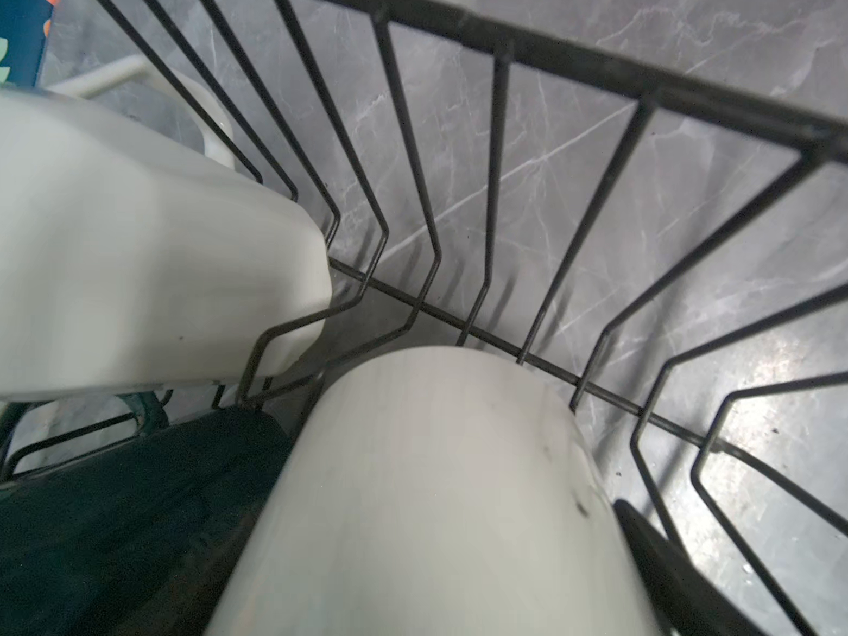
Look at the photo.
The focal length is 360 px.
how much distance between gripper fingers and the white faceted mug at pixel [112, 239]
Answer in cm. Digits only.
10.9
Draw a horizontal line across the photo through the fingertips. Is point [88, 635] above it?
no
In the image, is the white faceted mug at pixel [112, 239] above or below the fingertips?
above
